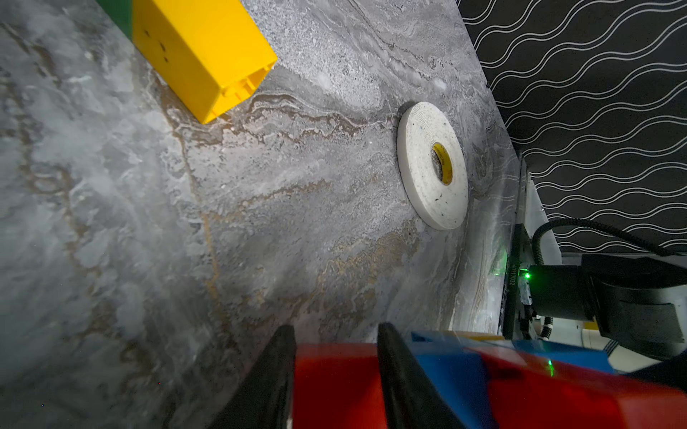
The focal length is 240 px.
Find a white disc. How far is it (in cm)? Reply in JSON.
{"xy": [425, 137], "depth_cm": 22.8}
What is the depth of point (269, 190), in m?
0.126
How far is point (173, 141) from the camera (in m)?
0.101
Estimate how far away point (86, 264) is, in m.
0.079
